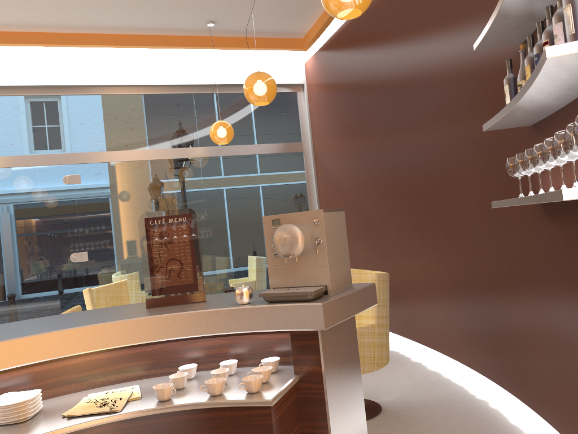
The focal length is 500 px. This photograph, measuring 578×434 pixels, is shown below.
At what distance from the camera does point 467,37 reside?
354 cm

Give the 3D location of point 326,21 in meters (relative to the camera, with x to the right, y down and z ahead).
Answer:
(0.46, -2.39, 6.12)

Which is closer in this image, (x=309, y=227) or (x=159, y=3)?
(x=309, y=227)

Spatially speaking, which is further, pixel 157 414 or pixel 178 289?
pixel 178 289

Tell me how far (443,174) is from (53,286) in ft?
16.1

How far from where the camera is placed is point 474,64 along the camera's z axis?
11.3 ft

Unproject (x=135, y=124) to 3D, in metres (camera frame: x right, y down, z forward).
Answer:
(-2.06, -1.25, 6.72)

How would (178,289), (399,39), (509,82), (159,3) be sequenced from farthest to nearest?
(159,3)
(399,39)
(509,82)
(178,289)

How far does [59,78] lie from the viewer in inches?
251

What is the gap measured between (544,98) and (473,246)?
192 centimetres

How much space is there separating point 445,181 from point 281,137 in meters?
3.59

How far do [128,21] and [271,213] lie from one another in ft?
10.2

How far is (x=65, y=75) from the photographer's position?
6398 millimetres

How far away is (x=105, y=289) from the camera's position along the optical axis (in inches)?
209

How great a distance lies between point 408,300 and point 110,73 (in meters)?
4.73

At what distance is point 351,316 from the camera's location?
199cm

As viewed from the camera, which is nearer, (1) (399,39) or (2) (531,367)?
(2) (531,367)

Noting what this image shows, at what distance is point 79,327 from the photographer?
6.06ft

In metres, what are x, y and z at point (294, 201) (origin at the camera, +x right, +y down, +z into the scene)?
(0.08, -0.23, 7.38)

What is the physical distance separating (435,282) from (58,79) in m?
5.19

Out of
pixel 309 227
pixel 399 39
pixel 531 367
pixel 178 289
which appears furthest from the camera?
pixel 399 39

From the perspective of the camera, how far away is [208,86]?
7.05 metres

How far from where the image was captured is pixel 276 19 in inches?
247
